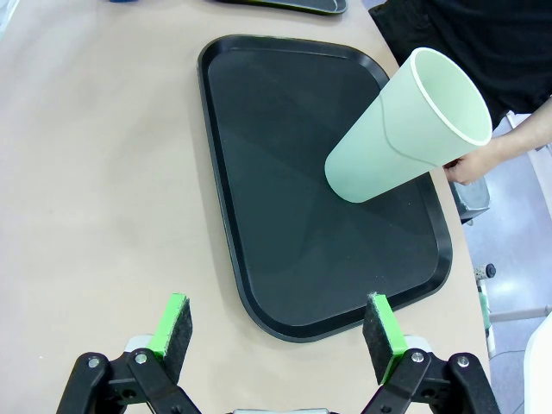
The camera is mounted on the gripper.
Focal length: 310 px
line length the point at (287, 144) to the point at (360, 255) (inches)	5
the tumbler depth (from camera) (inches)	8
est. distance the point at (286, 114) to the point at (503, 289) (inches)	77
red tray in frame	No
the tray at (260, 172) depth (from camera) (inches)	12
